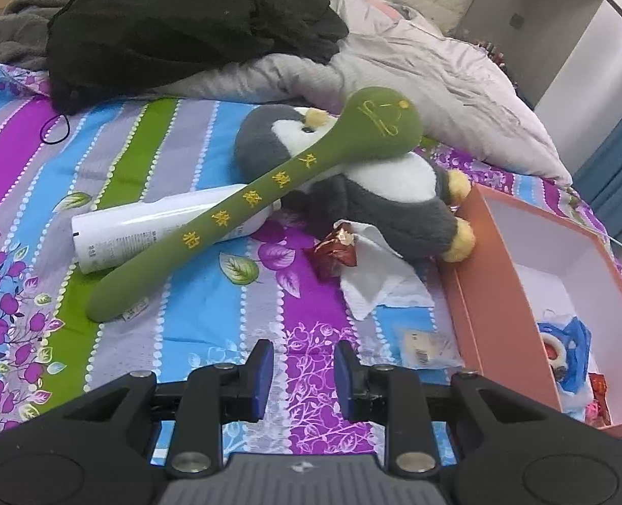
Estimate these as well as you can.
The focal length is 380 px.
Which would the camera see as farther away: the spot at (427, 431) or the spot at (384, 214)?
Answer:
The spot at (384, 214) is the more distant one.
In this picture, how far from the camera is the spot at (441, 141) (m)?
Answer:
0.710 m.
Is the gap between the camera and the spot at (166, 90) smaller than 0.79 m? Write 1 for yes and 0 for no.
Answer:
1
Based on this photo, what's the distance between the spot at (166, 90) and the spot at (395, 161) (m)?
Answer:
The distance is about 0.380 m.
